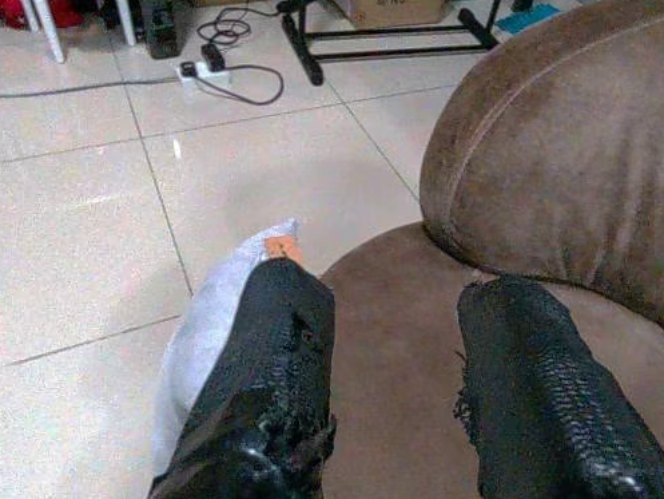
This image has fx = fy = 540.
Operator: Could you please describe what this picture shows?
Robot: Two black gripper fingers reach over a brown upholstered seat and a pale, pillow-like object, with a tiled floor, cables and a black metal stand beyond.
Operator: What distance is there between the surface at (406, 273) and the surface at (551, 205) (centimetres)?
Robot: ~17.7 cm
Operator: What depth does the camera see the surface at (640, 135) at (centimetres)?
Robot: ~52.6 cm
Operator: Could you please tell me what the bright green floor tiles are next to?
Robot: The floor tiles are actually a pale cream colour rather than bright green, and they are next to a brown upholstered seat.
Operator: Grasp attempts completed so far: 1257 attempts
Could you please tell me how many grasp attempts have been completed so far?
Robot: So far, 1257 grasp attempts have been completed.
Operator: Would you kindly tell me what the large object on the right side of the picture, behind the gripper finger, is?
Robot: A brown upholstered seat
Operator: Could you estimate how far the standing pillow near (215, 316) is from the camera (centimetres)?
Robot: ~59.4 cm
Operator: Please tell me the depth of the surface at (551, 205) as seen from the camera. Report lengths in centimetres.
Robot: ~57.5 cm
